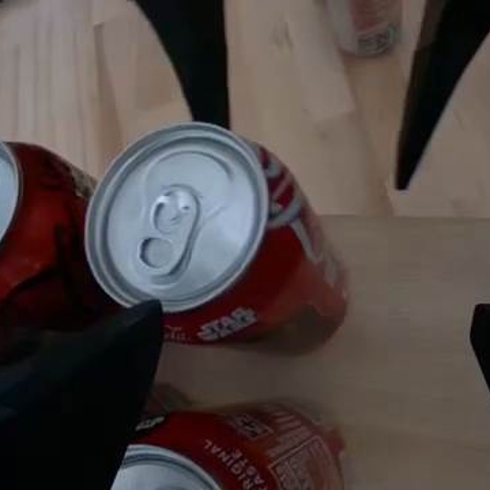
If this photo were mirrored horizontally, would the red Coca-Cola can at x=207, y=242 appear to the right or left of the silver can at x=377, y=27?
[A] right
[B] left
[A] right
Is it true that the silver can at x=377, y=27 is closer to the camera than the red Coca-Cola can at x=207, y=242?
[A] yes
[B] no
[B] no
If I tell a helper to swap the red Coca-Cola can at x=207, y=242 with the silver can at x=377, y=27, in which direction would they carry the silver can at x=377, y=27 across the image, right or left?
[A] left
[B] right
[A] left
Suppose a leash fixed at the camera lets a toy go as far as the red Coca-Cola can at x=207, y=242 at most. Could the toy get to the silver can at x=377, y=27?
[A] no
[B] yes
[A] no
